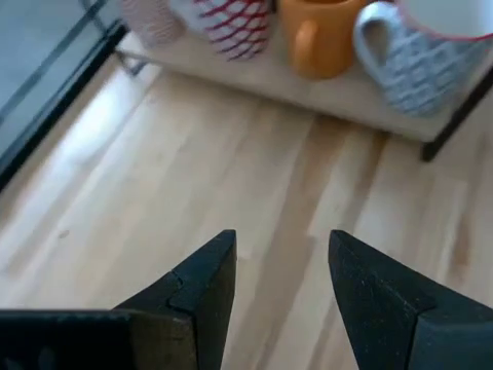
Query: Where does the orange mug sit laterally compared with the fingertips?
1) 0.041 meters to the left
2) 0.041 meters to the right
Result: 2
Query: Approach-axis distance from fingertips to the orange mug, please.
1) 0.221 meters
2) 0.113 meters
Result: 1
